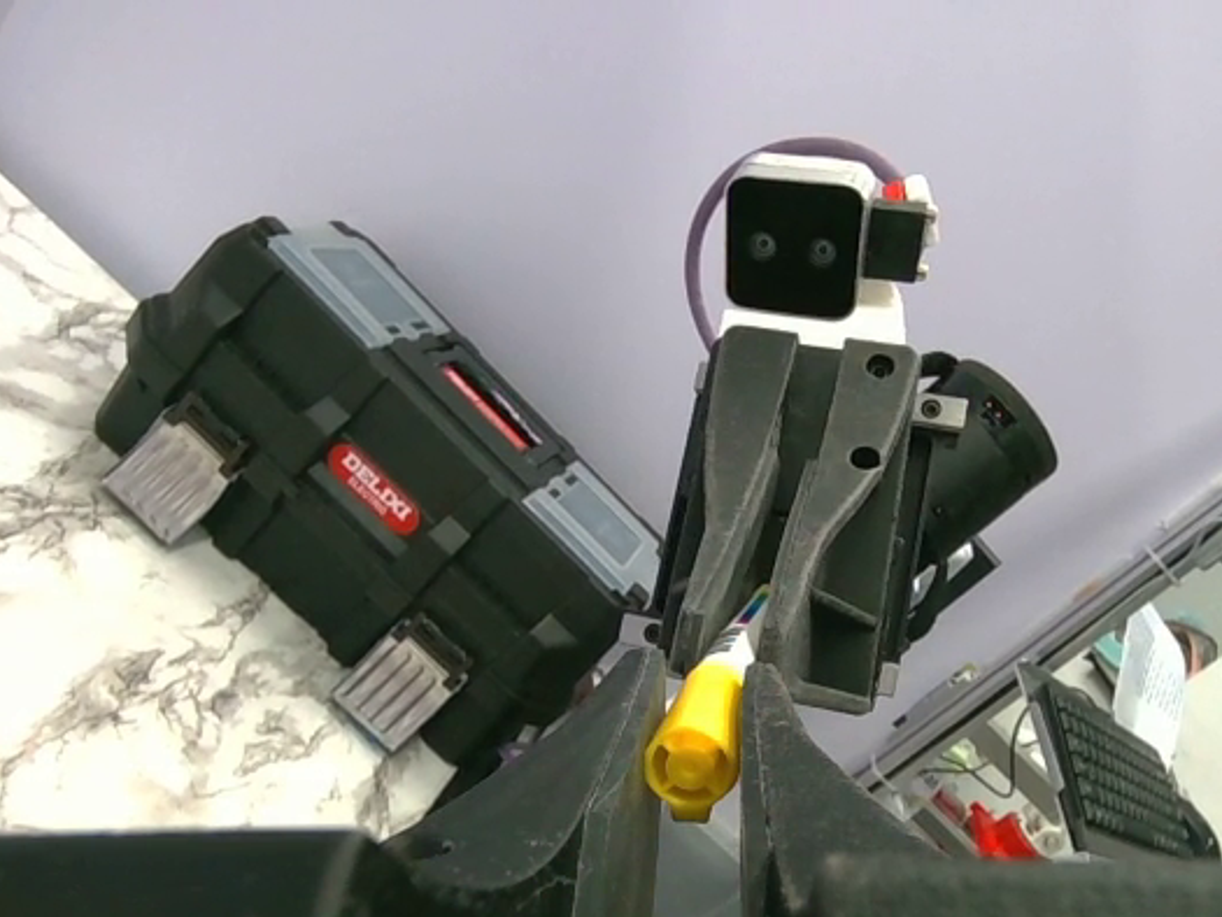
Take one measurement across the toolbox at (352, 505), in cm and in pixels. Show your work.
Physical span ~ 24.9 cm
Opposite edges: (271, 587), (490, 368)
Span in pixels = sqrt((490 - 271)**2 + (587 - 368)**2) = 310 px
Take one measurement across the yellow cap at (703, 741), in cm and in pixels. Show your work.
Physical span ~ 1.0 cm
Opposite edges: (653, 740), (739, 743)
Span in pixels = sqrt((739 - 653)**2 + (743 - 740)**2) = 86 px
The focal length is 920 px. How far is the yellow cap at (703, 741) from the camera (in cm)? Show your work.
Distance = focal length * physical span / span in pixels = 920 * 1.0 / 86 = 10.7 cm
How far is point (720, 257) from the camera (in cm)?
78.4
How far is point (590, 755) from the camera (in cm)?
9.9
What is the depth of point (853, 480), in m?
0.225
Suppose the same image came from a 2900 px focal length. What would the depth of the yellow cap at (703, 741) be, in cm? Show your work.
Distance = focal length * physical span / span in pixels = 2900 * 1.0 / 86 = 33.7 cm
